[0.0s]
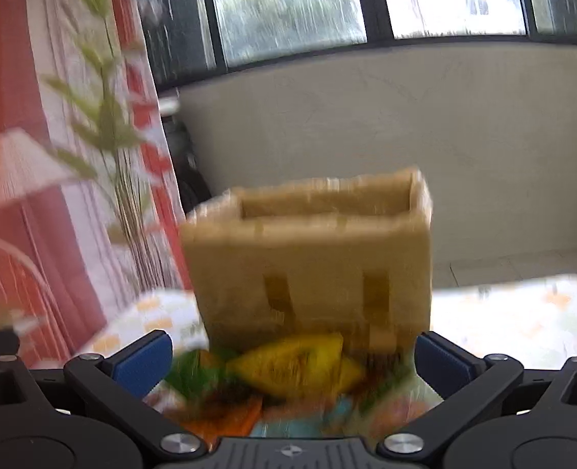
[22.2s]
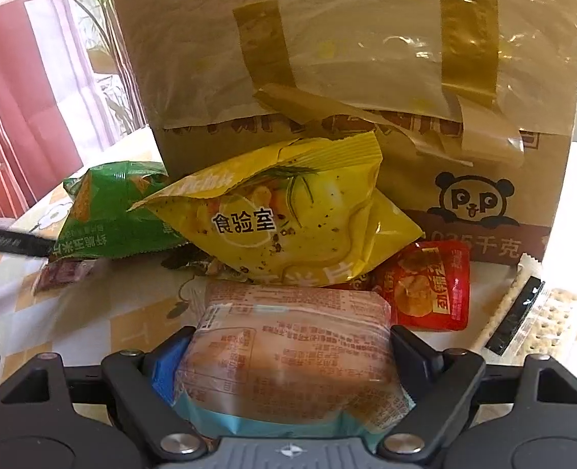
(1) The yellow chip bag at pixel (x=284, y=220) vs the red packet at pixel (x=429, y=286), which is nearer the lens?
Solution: the yellow chip bag
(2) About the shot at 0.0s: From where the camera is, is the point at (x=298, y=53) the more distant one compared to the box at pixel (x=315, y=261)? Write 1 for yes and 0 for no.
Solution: 1
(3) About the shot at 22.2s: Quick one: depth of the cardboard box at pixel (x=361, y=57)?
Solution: 174 mm
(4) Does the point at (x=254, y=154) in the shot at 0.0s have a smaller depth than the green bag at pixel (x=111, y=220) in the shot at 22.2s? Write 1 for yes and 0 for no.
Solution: 0
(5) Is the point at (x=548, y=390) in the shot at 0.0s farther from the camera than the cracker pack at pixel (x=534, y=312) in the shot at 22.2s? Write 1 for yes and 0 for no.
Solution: 0
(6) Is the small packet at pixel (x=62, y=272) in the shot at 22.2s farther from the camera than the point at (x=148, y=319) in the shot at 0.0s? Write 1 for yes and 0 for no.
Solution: 0
